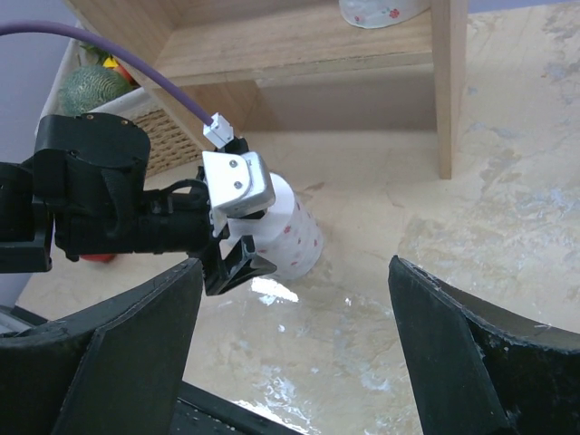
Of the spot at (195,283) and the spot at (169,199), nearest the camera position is the spot at (195,283).
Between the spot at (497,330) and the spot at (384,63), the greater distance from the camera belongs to the spot at (384,63).
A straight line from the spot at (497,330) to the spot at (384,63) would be 32.8 cm long.
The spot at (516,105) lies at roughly 50.2 cm from the camera.
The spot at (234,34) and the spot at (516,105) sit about 40.2 cm from each other.
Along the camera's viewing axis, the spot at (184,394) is 48.9 cm out.
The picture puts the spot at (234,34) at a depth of 45.1 cm.
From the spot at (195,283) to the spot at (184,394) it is 42.5 cm.
